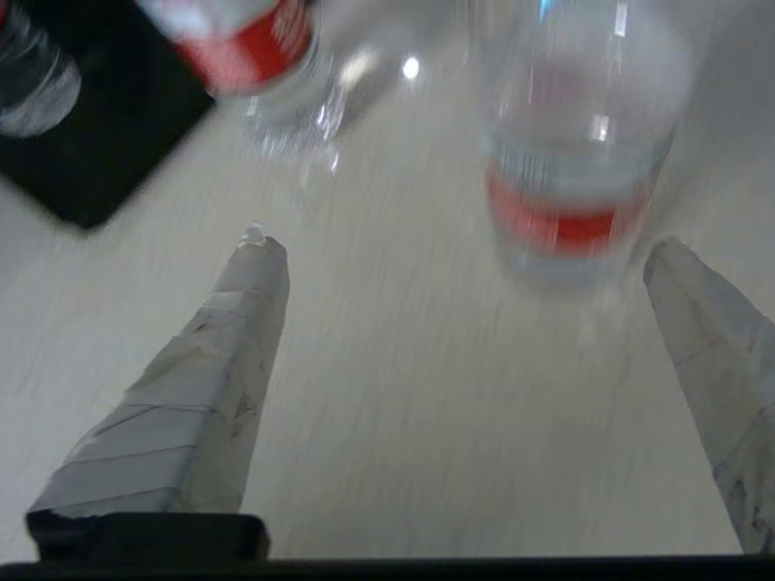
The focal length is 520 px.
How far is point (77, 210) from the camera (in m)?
0.320
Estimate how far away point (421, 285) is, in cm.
26.6
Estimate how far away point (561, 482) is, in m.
0.217
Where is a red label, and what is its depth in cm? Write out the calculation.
Location: (572, 231)
Edges: (493, 209), (639, 218)
Size in the image = sqrt((639 - 493)^2 + (218 - 209)^2) = 146 px
Real size: about 5.2 cm
Depth = focal length * real size / size in the image = 520 * 5.2 / 146 = 18.5 cm
